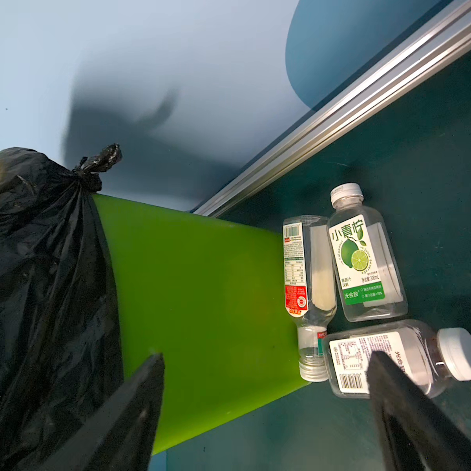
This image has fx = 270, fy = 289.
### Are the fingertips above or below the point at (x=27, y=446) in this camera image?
Above

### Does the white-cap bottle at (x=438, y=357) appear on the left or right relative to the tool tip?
Right

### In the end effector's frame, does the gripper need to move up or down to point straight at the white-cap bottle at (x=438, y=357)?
Down

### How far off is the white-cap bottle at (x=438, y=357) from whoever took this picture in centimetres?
Roughly 24.8cm

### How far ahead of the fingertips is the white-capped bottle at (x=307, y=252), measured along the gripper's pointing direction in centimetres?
Roughly 23.7cm

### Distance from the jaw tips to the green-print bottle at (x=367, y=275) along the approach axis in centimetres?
Roughly 17.9cm

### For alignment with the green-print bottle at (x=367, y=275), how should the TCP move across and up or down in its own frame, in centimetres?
Right: 12.7cm, then down: 10.5cm

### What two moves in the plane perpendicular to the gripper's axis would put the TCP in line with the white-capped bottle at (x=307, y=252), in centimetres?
Right: 6.9cm, then down: 11.4cm

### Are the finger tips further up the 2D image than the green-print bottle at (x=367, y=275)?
No

